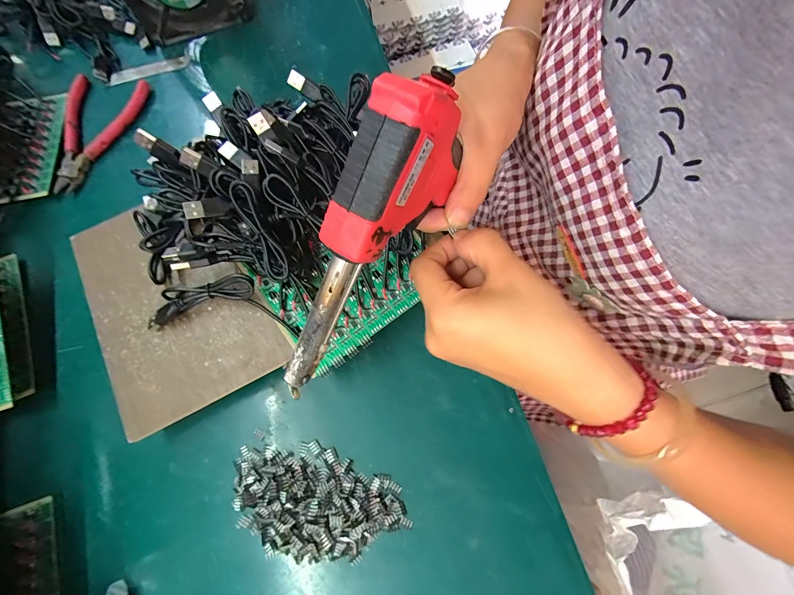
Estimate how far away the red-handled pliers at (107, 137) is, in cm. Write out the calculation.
Edges: (147, 82), (54, 194)
Physical span across the line of sight ~ 16.0 cm
Apparent span = sqrt((147 - 54)**2 + (194 - 82)**2) = 146 px
Focal length ~ 340 px
Distance = focal length * physical span / apparent span = 340 * 16.0 / 146 = 37.3 cm
